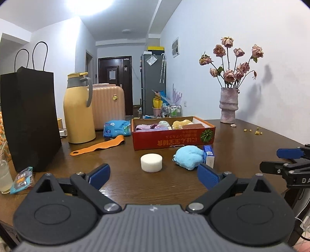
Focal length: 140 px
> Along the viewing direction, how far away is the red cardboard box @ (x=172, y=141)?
52.6 cm
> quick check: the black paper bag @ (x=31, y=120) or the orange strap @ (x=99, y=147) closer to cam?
the black paper bag
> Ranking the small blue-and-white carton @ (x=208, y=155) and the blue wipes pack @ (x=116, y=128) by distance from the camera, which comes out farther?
the blue wipes pack
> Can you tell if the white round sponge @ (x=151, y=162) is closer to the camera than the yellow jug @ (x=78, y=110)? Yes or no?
yes
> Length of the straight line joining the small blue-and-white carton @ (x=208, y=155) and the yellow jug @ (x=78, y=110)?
51.7 cm
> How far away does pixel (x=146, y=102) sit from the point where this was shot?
333.1 cm
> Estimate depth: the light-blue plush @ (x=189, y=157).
38.8 cm
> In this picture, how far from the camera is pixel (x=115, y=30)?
329.4 cm
